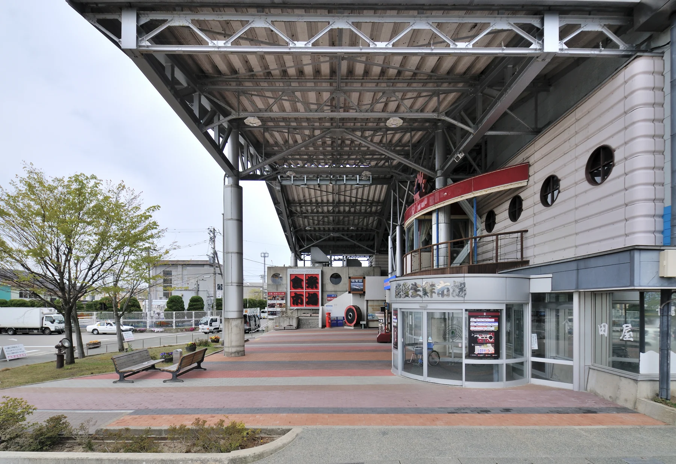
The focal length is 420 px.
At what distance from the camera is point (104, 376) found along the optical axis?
12.5 m

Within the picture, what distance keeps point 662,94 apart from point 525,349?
21.3 feet

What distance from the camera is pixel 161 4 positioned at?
29.0 ft

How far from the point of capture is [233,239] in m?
17.6

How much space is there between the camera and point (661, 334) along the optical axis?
7969 millimetres

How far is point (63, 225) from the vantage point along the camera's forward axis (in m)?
14.9

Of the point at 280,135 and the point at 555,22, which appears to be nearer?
the point at 555,22

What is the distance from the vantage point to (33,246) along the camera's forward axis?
15.4m

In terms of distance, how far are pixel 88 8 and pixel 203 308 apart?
4059 centimetres

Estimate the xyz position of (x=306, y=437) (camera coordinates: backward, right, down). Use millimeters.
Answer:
(-6855, -513, 3314)

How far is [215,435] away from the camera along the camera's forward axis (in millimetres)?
6367

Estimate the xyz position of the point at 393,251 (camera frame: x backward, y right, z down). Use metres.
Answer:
(-34.72, 4.51, 1.62)

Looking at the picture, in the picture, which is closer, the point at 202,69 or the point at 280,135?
the point at 202,69

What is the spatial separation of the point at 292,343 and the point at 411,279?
40.9ft

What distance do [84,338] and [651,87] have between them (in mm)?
35975

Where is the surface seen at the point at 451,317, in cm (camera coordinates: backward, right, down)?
(-1086, 290, 218)

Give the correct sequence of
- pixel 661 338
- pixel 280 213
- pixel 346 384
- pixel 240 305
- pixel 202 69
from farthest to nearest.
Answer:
pixel 280 213
pixel 240 305
pixel 202 69
pixel 346 384
pixel 661 338

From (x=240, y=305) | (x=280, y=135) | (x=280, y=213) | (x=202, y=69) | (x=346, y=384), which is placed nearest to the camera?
(x=346, y=384)

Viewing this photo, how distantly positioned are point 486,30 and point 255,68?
7153mm

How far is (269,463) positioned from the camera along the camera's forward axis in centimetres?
589

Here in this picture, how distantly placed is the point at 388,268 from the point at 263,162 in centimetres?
1990

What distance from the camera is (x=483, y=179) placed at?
13.8 meters

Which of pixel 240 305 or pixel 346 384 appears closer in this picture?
pixel 346 384
